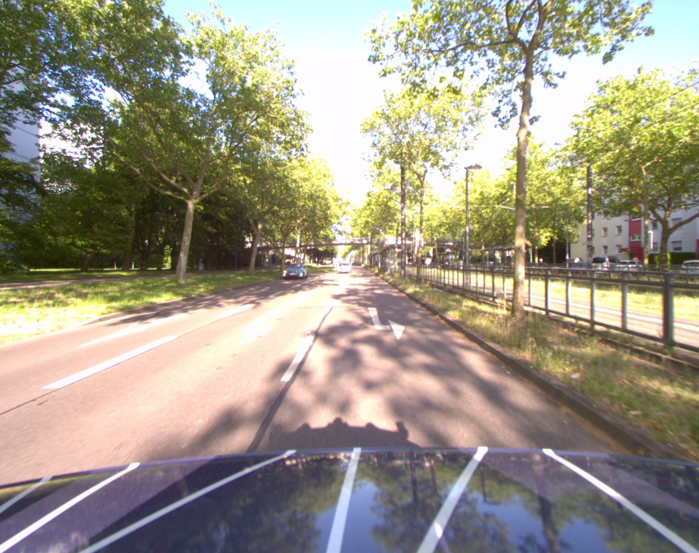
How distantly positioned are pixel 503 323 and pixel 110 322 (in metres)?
10.4

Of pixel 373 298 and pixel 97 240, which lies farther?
pixel 97 240

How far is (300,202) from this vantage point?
3389cm

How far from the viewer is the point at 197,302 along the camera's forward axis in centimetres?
1612

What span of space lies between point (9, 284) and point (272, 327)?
617 inches

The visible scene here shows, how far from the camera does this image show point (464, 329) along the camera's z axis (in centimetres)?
778

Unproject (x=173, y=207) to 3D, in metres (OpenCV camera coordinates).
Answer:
(-16.94, -6.71, 35.97)

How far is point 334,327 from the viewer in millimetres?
9337

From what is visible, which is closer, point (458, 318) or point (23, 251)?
point (458, 318)

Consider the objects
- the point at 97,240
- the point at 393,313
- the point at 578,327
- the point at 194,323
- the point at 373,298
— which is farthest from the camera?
the point at 97,240

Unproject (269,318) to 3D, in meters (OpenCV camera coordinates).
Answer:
(-2.33, 1.23, 11.02)

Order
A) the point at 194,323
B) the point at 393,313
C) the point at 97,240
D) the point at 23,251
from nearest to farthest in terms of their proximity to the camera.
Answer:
the point at 194,323 < the point at 393,313 < the point at 23,251 < the point at 97,240

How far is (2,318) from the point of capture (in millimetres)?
9558

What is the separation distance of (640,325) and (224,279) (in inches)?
925

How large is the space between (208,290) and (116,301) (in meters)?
5.46

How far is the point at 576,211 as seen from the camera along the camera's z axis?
41736 millimetres

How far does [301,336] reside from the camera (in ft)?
27.6

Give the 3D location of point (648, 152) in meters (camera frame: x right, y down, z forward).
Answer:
(16.33, -6.78, 19.62)

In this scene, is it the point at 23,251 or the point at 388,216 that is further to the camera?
the point at 388,216

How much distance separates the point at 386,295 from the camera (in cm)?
1691

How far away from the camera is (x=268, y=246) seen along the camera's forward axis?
255 ft

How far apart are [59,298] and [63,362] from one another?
25.1ft

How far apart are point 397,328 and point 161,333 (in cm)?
572
